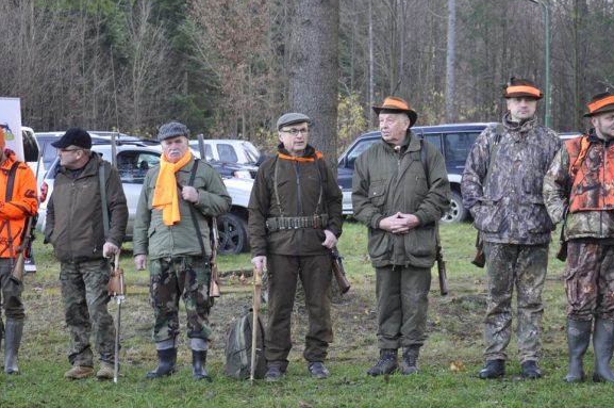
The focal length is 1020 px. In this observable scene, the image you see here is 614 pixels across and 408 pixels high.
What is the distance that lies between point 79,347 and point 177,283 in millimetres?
957

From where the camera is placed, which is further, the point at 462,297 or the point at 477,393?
the point at 462,297

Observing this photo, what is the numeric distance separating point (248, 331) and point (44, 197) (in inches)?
334

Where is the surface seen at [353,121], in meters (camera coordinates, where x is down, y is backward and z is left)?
(-3.22, -39.99, -1.84)

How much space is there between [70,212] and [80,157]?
0.44 metres

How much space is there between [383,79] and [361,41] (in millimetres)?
2281

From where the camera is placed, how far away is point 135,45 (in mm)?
42279

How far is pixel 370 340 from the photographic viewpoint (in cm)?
953

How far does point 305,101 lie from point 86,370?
12.7 ft

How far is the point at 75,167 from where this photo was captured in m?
8.01

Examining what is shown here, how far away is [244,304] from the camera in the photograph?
36.3 ft

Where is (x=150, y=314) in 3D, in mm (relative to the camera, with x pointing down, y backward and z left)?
(1187, -10915, 1676)

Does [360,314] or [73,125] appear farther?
[73,125]

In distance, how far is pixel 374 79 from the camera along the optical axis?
158 feet

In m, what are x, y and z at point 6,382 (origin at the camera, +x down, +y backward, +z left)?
(1.37, -7.83, 2.30)

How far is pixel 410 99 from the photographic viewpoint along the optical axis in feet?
144

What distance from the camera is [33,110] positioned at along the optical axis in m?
37.2

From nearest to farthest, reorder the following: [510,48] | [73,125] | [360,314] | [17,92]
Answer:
[360,314] → [17,92] → [73,125] → [510,48]

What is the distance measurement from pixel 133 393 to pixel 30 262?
5305mm

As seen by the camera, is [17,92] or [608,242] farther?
[17,92]

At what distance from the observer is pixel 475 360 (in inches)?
332

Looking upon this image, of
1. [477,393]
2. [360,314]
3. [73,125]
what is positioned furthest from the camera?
[73,125]

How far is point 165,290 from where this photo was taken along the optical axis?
7809 mm
